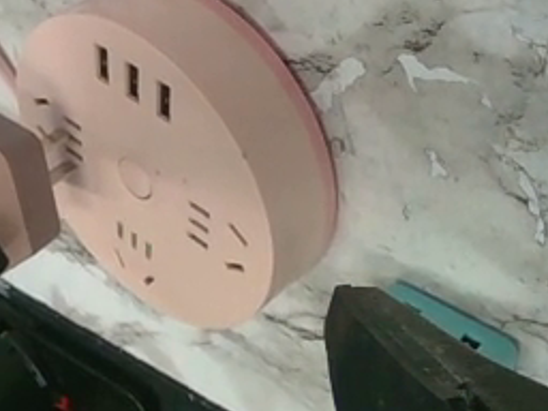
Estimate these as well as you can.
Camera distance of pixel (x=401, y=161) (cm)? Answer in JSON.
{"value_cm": 24.6}

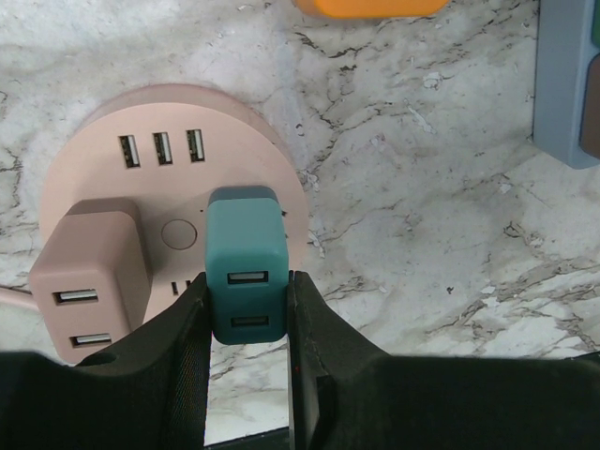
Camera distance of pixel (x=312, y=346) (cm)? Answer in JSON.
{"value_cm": 8.1}

